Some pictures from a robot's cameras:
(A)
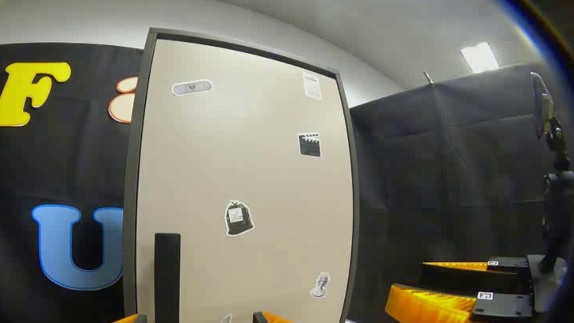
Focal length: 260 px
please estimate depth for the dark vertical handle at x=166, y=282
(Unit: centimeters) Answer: 25.5 cm
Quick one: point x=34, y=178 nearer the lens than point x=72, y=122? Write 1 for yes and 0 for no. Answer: 1
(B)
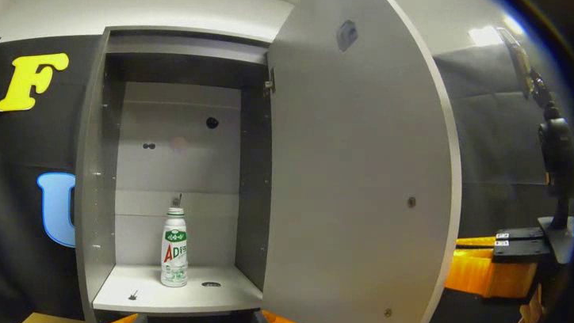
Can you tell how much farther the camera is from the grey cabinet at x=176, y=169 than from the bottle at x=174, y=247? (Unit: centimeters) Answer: 17.3 cm
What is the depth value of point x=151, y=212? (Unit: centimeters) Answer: 61.2 cm
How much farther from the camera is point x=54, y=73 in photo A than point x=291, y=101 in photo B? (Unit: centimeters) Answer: 13.9 cm
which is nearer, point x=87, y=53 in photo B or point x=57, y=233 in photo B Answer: Point x=57, y=233 in photo B
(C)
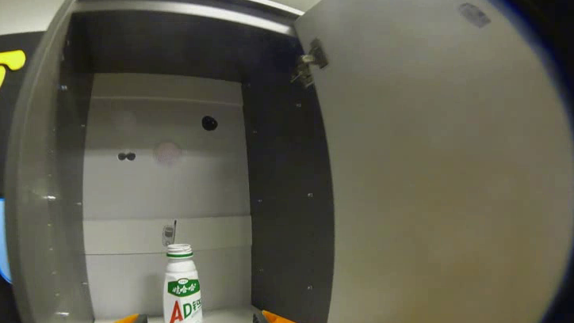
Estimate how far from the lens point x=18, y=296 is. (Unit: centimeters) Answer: 8.8 cm
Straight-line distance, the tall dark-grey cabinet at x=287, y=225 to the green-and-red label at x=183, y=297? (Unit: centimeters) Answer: 21.8 cm
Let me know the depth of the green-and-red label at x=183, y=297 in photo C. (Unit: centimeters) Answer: 29.6 cm
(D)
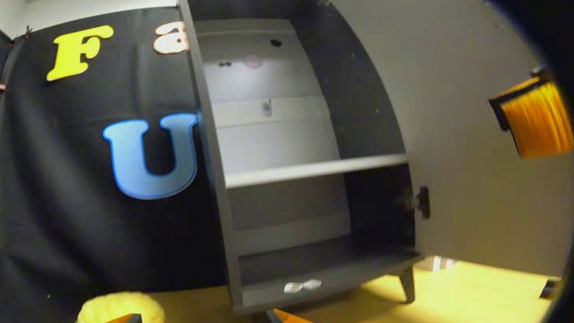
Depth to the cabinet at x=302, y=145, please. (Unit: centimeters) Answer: 69.8 cm
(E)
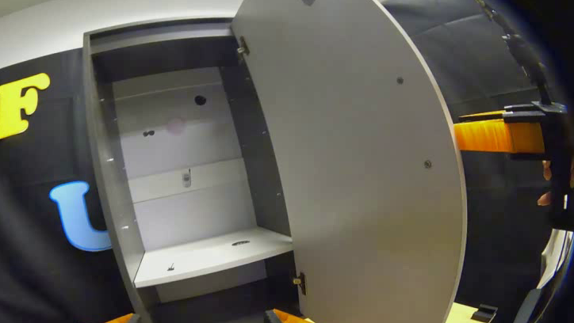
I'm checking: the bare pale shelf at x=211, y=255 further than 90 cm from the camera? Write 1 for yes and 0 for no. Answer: 0
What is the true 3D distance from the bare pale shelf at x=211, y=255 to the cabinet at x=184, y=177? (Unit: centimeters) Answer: 30.0 cm
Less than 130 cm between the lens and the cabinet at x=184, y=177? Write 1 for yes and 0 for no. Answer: 1
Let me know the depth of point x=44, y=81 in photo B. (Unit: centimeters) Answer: 62.3 cm
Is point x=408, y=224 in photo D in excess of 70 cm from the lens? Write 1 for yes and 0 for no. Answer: 0
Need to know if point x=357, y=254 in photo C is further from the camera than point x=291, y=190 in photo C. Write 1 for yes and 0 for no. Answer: 0
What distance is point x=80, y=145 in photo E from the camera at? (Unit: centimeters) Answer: 71.5 cm
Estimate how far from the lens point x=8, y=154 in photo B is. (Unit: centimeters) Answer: 50.3 cm
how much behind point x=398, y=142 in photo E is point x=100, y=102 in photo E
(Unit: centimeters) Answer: 16.4 cm
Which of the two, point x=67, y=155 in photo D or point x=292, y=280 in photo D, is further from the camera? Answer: Point x=67, y=155 in photo D
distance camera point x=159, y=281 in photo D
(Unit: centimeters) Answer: 64.4 cm
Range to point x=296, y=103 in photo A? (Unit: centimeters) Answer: 44.6 cm
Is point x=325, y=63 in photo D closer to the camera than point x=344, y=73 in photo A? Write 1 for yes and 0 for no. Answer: 1
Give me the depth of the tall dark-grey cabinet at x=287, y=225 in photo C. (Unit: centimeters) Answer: 42.4 cm
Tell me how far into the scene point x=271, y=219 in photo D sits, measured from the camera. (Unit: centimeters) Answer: 61.6 cm
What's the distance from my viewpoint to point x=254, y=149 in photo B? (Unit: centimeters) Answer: 63.8 cm
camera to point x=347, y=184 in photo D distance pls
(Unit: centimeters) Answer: 69.2 cm
